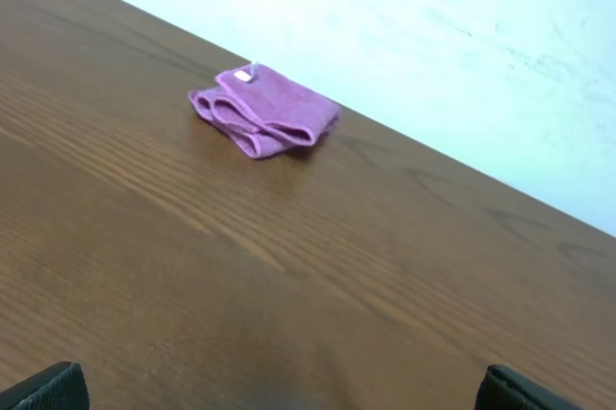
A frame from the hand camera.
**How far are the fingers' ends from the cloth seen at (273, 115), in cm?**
approx. 36.7 centimetres

